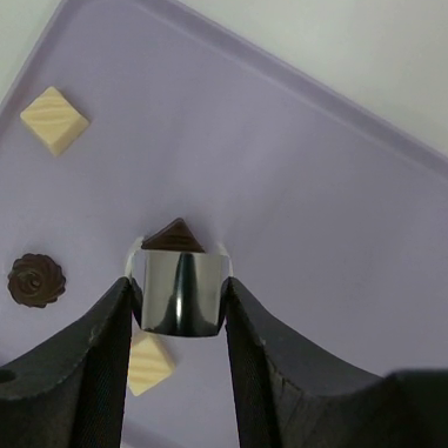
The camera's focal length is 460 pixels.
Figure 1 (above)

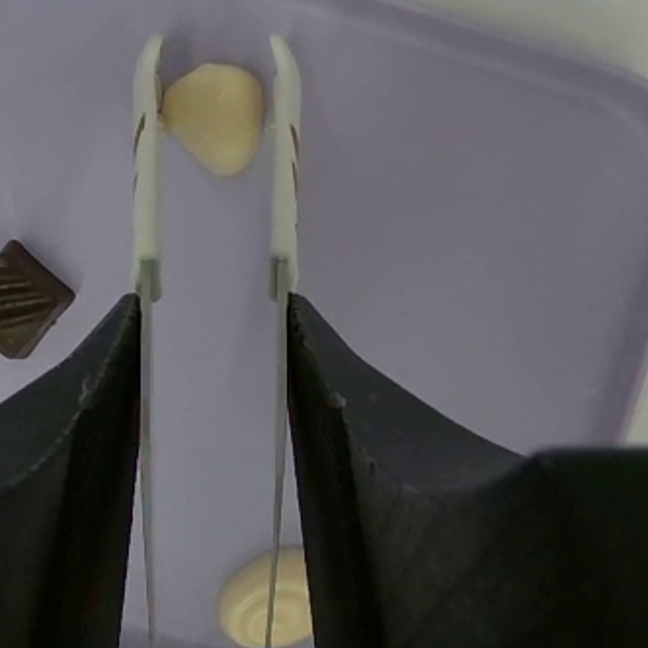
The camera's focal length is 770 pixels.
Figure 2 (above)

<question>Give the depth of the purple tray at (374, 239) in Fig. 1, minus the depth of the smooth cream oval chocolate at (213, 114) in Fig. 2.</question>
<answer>41 millimetres</answer>
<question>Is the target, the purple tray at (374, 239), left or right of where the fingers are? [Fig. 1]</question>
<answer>right</answer>
